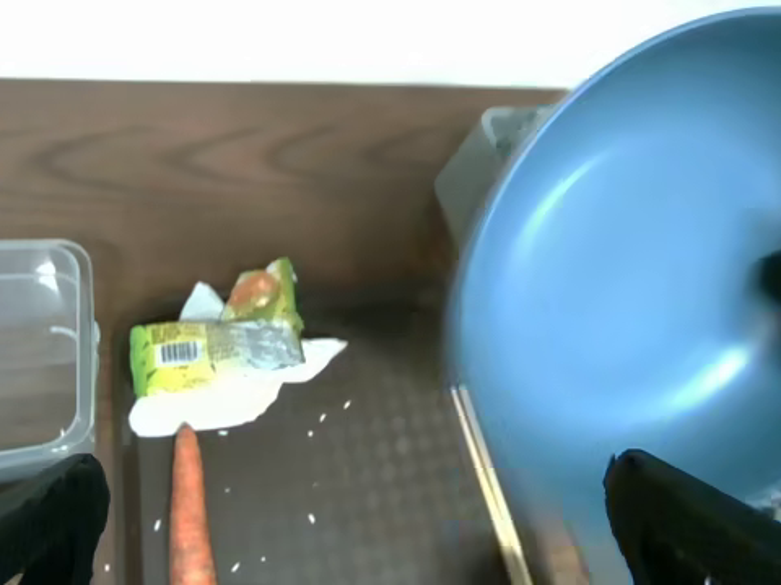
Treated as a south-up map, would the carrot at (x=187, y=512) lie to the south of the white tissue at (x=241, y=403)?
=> No.
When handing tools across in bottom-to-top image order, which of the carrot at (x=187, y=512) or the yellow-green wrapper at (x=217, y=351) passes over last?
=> The yellow-green wrapper.
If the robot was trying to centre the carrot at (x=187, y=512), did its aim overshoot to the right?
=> Yes.
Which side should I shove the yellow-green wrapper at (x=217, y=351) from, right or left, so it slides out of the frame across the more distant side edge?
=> Left.
